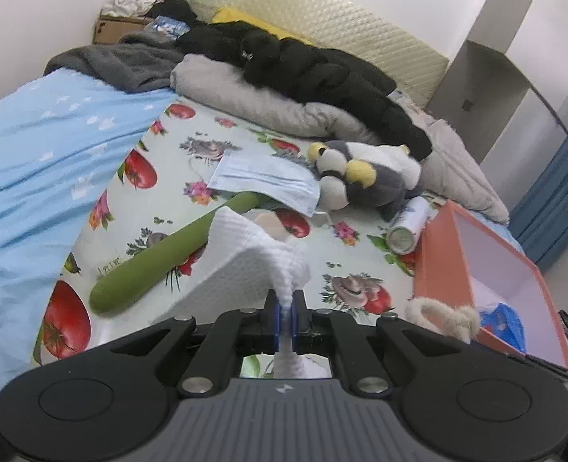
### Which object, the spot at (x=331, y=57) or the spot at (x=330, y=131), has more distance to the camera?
The more distant is the spot at (x=331, y=57).

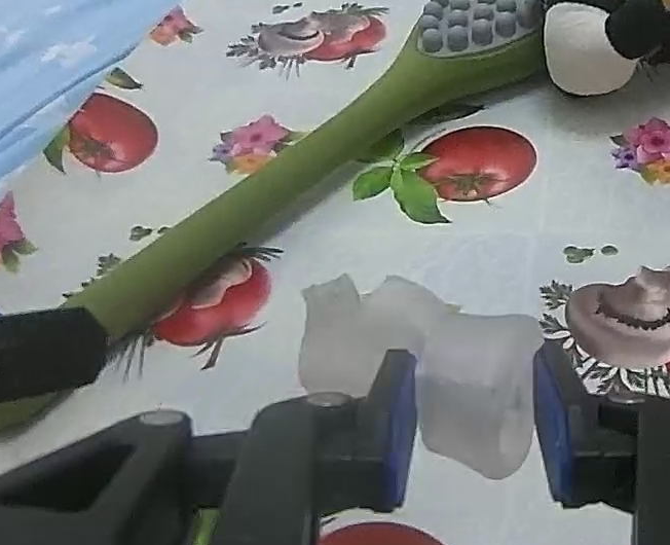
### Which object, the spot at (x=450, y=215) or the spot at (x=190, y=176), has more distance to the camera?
The more distant is the spot at (x=190, y=176).

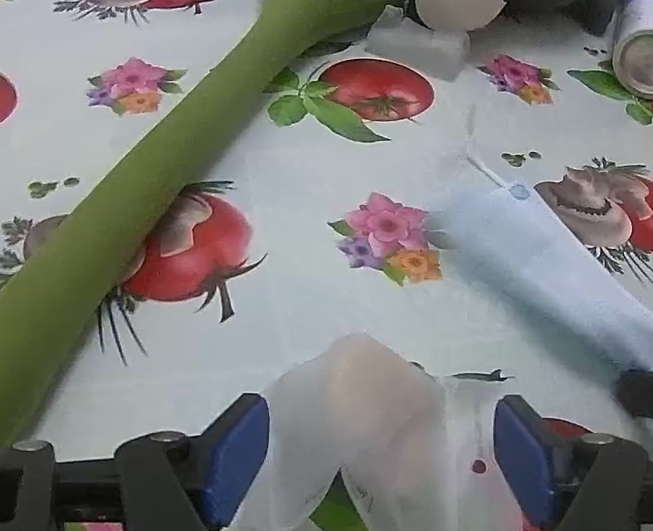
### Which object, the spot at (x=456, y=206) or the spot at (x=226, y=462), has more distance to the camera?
The more distant is the spot at (x=456, y=206).

